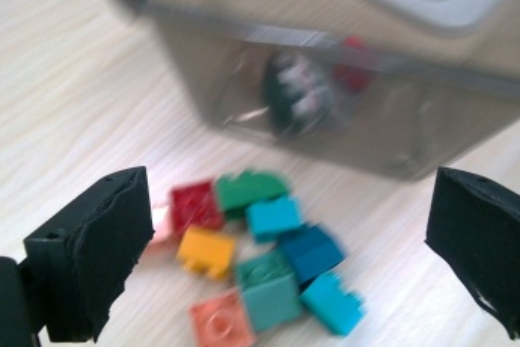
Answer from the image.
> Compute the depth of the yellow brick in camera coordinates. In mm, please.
198 mm
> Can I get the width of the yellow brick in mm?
32 mm
